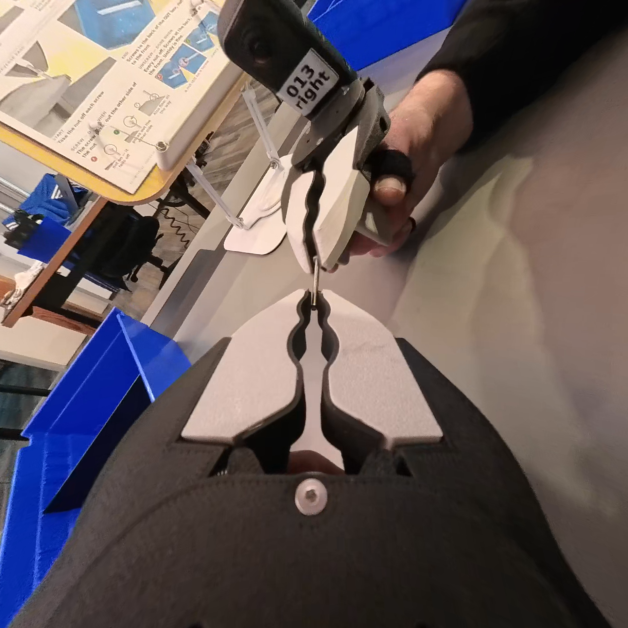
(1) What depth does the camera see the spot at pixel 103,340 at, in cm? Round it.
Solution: Roughly 39 cm.
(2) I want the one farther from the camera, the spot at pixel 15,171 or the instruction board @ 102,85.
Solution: The spot at pixel 15,171 sits farther back.
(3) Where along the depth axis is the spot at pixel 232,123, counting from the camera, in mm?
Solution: That's 4061 mm.
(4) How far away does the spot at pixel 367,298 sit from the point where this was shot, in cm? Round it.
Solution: About 27 cm from the camera.
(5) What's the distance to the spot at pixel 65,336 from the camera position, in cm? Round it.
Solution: About 321 cm from the camera.
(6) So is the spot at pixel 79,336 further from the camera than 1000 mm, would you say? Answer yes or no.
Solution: yes
